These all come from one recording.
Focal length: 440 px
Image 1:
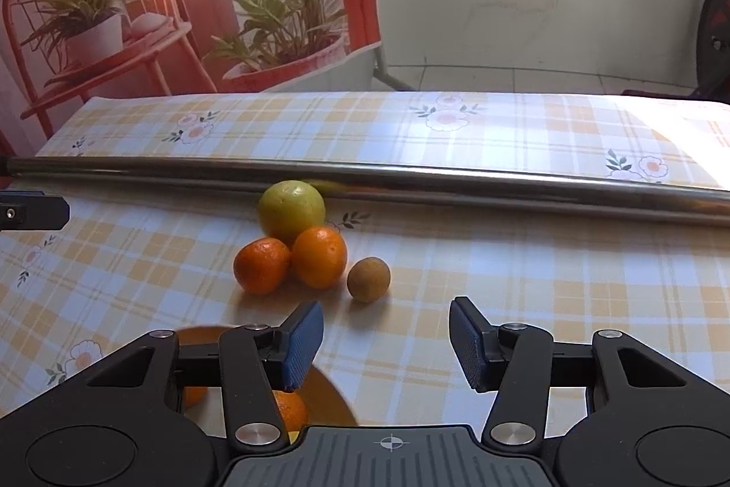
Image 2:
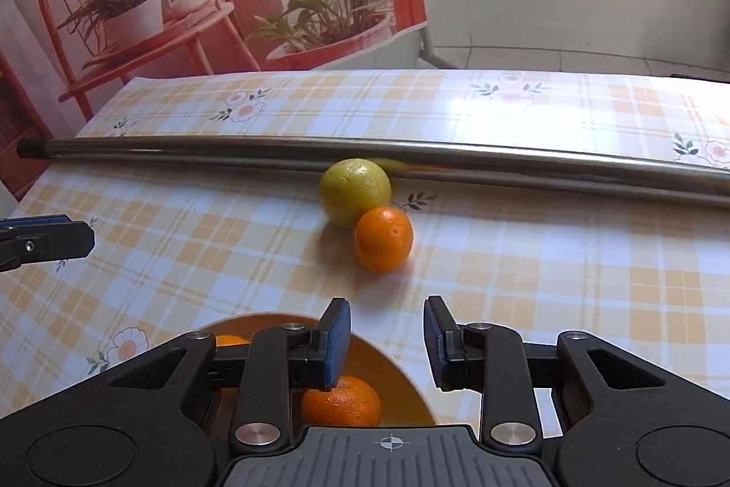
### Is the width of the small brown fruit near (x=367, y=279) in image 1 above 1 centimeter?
yes

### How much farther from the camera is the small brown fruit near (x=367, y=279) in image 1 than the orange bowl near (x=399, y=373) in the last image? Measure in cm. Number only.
6.3

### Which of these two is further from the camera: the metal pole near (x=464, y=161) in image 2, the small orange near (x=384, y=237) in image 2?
metal pole

